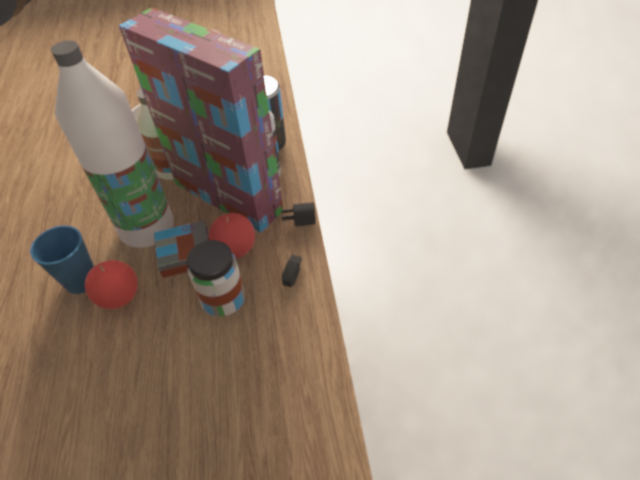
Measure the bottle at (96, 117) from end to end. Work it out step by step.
Actual span ≈ 29.0 cm
Opposite edges: (59, 42), (153, 232)
Span in the image = √((153 − 59)² + (232 − 42)²) = 212 px
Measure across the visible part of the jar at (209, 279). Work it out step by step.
Actual span ≈ 5.9 cm
Opposite edges: (193, 285), (238, 270)
Span in the image = √((238 − 193)² + (285 − 270)²) = 47 px
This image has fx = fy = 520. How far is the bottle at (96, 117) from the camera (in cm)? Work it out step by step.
Depth = focal length × actual span / span in the image = 520 × 29.0 / 212 = 71.1 cm
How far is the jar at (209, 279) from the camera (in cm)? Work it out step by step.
Depth = focal length × actual span / span in the image = 520 × 5.9 / 47 = 65.3 cm
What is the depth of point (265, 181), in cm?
75.8
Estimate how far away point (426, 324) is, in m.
1.670
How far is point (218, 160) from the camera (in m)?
0.743
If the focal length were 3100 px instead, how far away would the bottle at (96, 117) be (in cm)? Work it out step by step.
Depth = focal length × actual span / span in the image = 3100 × 29.0 / 212 = 424.1 cm
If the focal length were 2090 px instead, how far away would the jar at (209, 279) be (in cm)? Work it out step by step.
Depth = focal length × actual span / span in the image = 2090 × 5.9 / 47 = 262.4 cm
